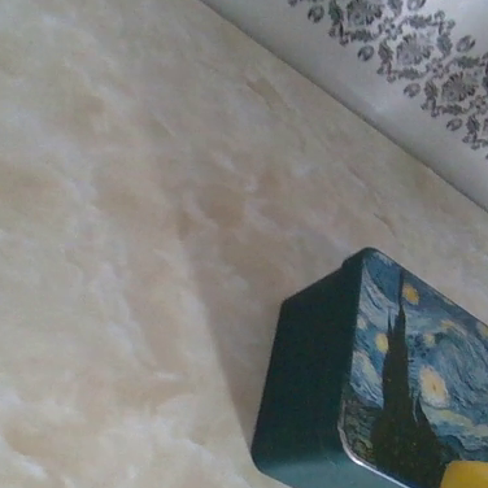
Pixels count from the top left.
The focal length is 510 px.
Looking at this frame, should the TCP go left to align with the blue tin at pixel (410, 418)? No.
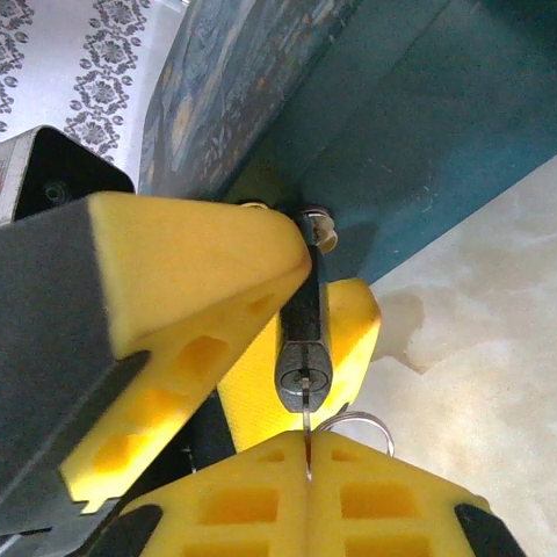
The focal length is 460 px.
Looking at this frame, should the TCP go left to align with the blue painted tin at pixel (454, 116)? No.
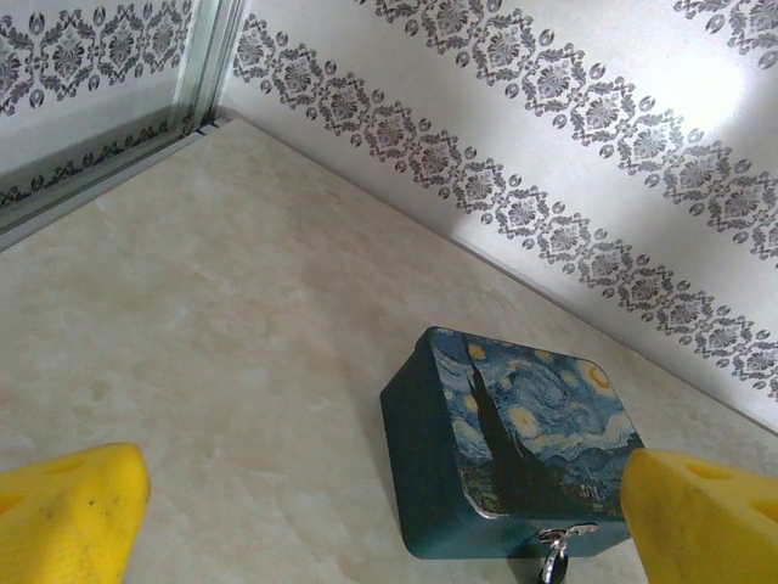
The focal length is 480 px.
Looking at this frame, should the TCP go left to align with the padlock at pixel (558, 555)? No.
